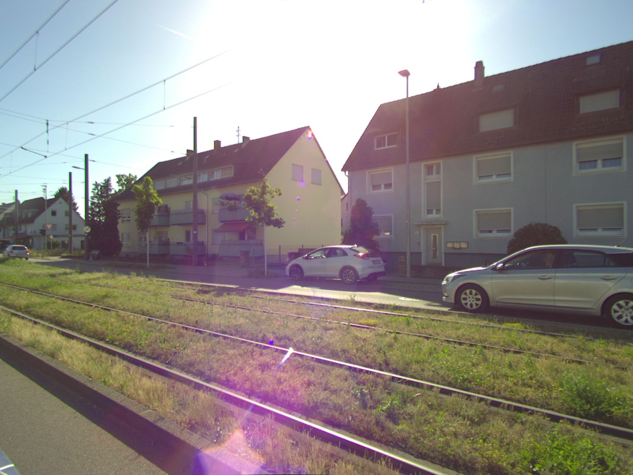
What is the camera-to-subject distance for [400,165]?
23675 millimetres

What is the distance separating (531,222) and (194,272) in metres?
19.1

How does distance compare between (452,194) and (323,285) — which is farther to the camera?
(452,194)

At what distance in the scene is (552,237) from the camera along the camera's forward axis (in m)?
16.5

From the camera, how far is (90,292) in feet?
39.6

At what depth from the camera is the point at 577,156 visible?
758 inches

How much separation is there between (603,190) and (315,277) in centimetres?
1338

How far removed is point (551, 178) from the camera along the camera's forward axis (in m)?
19.5

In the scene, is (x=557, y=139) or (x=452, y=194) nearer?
(x=557, y=139)

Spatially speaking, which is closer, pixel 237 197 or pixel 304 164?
pixel 237 197

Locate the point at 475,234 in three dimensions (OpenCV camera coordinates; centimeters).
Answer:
(833, -16, 2155)

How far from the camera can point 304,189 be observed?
3543 centimetres

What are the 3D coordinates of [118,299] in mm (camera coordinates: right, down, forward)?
(-5403, 1640, 10385)

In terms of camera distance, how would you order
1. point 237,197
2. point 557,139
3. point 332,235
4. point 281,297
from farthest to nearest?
1. point 332,235
2. point 237,197
3. point 557,139
4. point 281,297

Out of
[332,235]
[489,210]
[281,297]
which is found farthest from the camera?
[332,235]

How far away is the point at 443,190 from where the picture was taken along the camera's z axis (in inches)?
888

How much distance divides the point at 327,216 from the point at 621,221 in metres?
23.4

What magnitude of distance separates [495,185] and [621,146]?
5.09m

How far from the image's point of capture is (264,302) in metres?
10.4

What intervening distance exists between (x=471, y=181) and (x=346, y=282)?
1074cm

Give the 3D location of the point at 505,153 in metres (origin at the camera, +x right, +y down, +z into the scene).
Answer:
(9.49, -4.12, 20.76)

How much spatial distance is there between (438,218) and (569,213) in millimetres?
6110

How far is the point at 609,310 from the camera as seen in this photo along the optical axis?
24.2 feet
